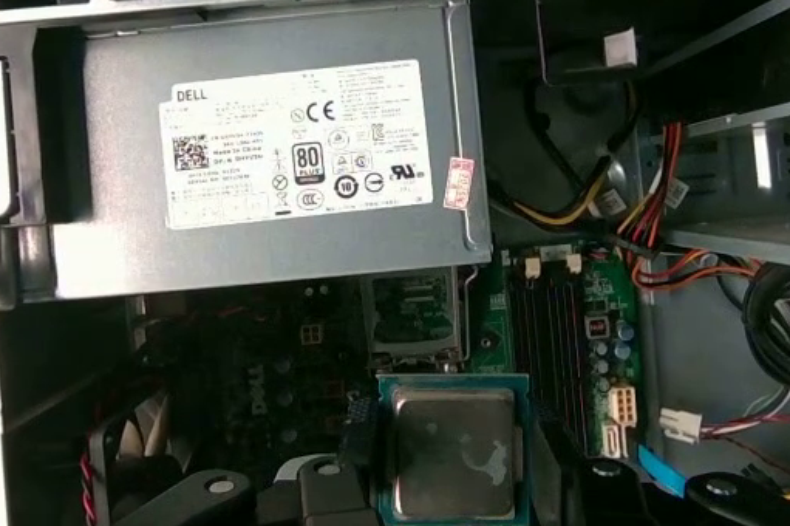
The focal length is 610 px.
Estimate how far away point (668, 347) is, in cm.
33.1
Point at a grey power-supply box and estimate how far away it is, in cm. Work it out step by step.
Position in the image: (260, 157)
Opposite edges: (89, 162), (478, 127)
Size in the image = sqrt((478 - 89)**2 + (162 - 127)**2) = 391 px
Actual size ~ 11.5 cm
Depth = focal length * actual size / size in the image = 610 * 11.5 / 391 = 17.9 cm
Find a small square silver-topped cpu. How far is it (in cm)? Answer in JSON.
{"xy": [452, 449], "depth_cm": 14.9}
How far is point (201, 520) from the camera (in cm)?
9.1
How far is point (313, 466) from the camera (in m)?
0.115
